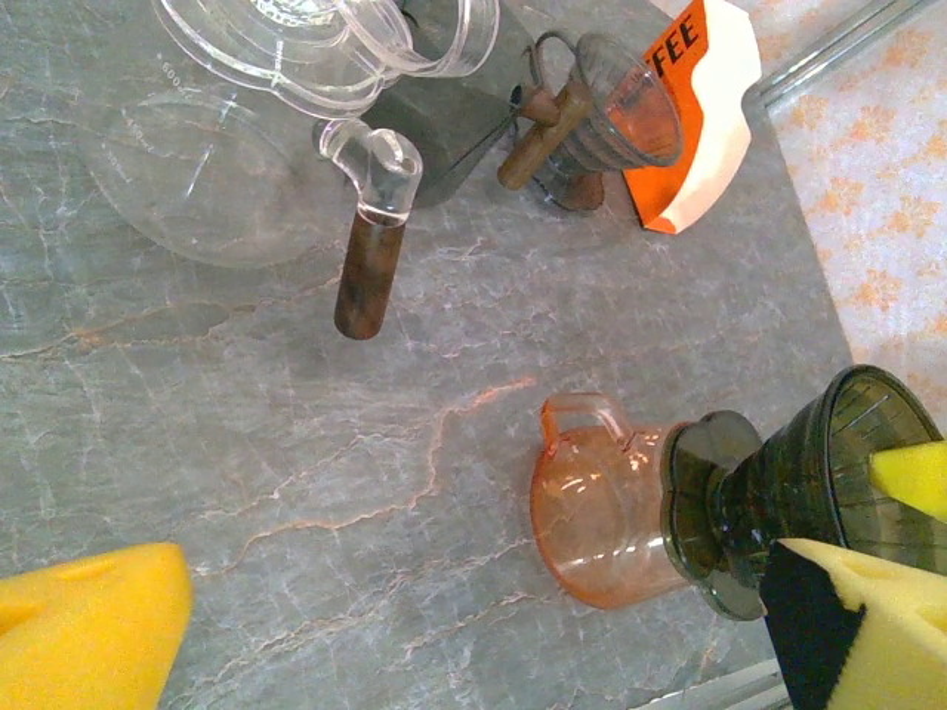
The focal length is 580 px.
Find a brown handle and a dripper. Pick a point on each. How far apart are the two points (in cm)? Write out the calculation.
Brown handle: at (373, 252), depth ≈ 23.0 cm
Dripper: at (718, 494), depth ≈ 25.2 cm
Difference in the image plane ≈ 17.8 cm
Depth difference = 25.2 - 23.0 = 2.2 cm
Straight-line distance = sqrt(difference in the image plane^2 + depth difference^2) = sqrt(17.8^2 + 2.2^2) = 17.9 cm
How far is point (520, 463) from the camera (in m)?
0.337
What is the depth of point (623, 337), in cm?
43.6
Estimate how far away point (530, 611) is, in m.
0.307
